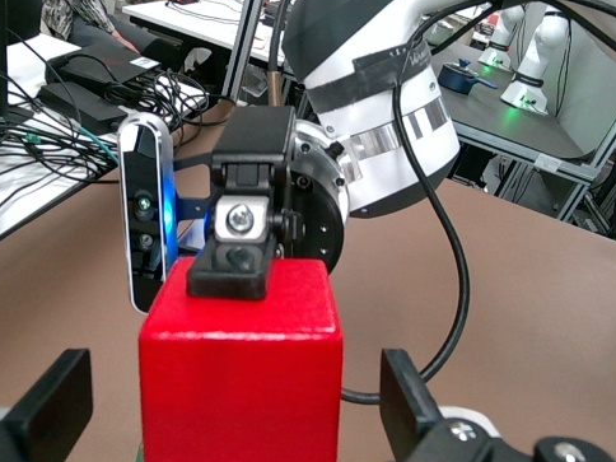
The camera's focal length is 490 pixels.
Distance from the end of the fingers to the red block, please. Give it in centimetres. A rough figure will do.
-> 2 centimetres
